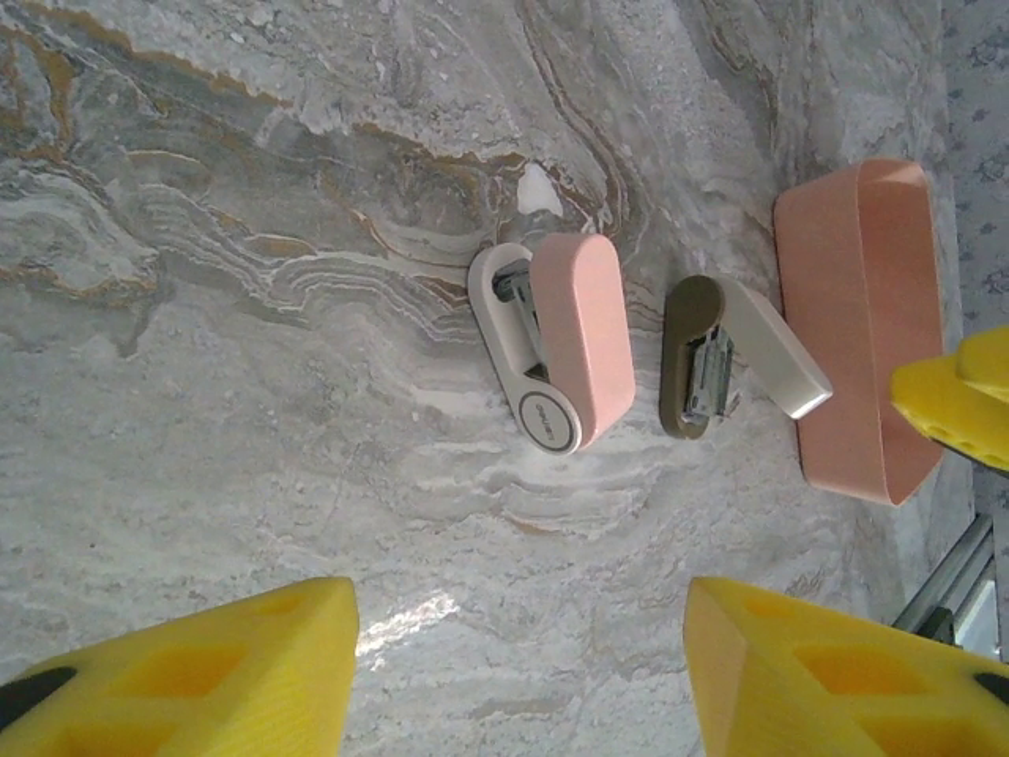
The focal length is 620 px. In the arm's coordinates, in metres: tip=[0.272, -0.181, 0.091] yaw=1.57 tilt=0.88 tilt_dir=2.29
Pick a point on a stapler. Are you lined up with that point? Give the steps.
Stapler: at (552, 319)
Going straight down, the gripper lands at: (302, 543)
Error right in the picture ≈ 0.057 m
Error up in the picture ≈ 0.058 m
Picture right, in the arm's axes = (cos(yaw), sin(yaw)) = (cos(1.57), sin(1.57)) = (0.001, 1.000)
Picture up, in the arm's axes = (-sin(yaw), cos(yaw)) = (-1.000, 0.001)
Move = error right * picture right + error up * picture up = 0.057 * (0.001, 1.000) + 0.058 * (-1.000, 0.001) = (-0.058, 0.057) m
New position = tip + move = (0.272, -0.181) + (-0.058, 0.057) = (0.214, -0.124) m
Distance to move = sqrt((-0.058)^2 + 0.057^2) = 0.081 m
Lined up (within 0.02 m)? 0.081 >= 0.02, so no
